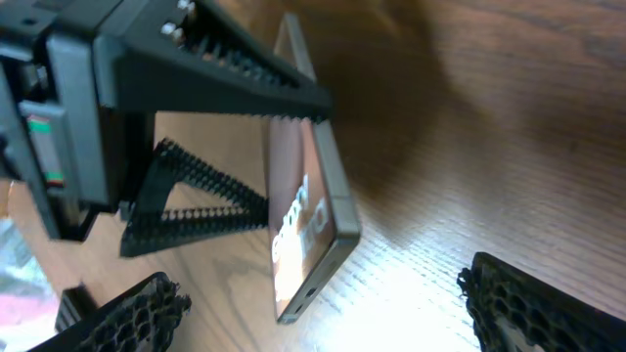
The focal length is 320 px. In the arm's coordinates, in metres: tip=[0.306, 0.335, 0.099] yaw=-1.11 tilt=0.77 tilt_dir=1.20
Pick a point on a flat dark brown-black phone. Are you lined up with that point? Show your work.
Flat dark brown-black phone: pixel (308, 215)
Going straight down, the gripper lands at: (335, 281)
Gap right in the picture ≈ -0.011 m
Gap up in the picture ≈ 0.023 m
Picture right, in the arm's axes = (cos(yaw), sin(yaw)) = (cos(-1.11), sin(-1.11)) = (0.445, -0.896)
Picture up, in the arm's axes = (-sin(yaw), cos(yaw)) = (0.896, 0.445)
Move = gap right · picture right + gap up · picture up = -0.011 · (0.445, -0.896) + 0.023 · (0.896, 0.445) = (0.016, 0.020) m
Goal = tip + move = (0.306, 0.335) + (0.016, 0.020) = (0.322, 0.355) m
Length of the move = √(0.016² + 0.020²) = 0.026 m
Lined up (within 0.02 m)? 0.026 ≥ 0.02, so no
